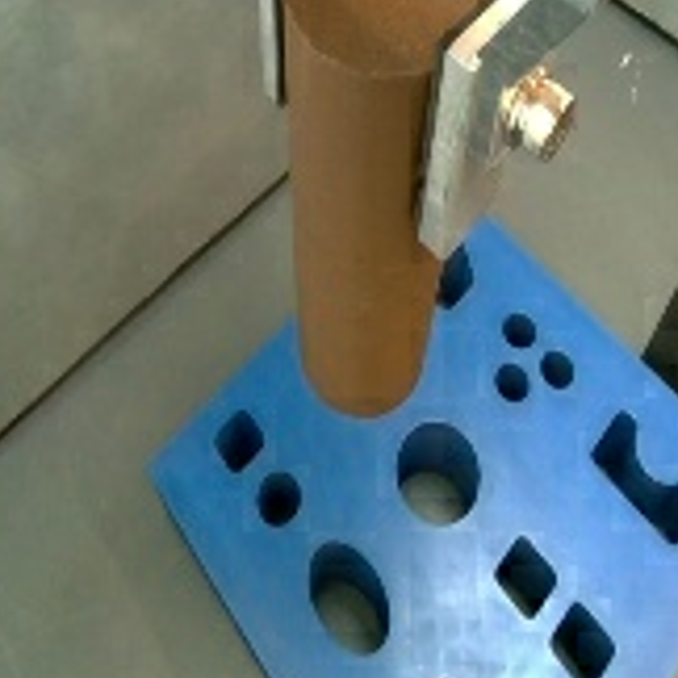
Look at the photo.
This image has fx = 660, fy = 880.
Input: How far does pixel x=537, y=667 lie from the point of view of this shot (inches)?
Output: 11.9
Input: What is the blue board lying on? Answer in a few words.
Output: A flat grey surface
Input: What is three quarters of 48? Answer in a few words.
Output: It is 36
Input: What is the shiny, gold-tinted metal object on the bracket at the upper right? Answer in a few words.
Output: A bolt
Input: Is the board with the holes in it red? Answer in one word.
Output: No
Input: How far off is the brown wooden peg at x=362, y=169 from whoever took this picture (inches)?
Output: 4.9
